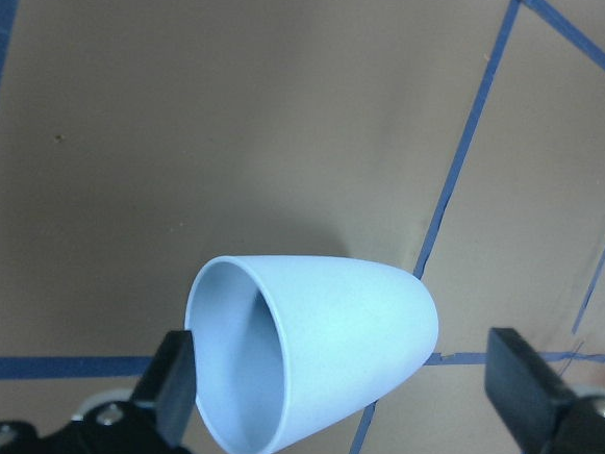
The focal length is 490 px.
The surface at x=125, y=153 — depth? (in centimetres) Approx. 19.3 centimetres
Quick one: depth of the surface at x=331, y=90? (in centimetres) Approx. 23.7 centimetres
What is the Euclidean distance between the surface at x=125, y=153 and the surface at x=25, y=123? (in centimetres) Approx. 3.6 centimetres
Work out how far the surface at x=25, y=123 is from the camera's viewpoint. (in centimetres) Approx. 17.2 centimetres
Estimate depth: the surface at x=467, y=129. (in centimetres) Approx. 29.7 centimetres
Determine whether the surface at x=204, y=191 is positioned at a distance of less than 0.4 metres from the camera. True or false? True
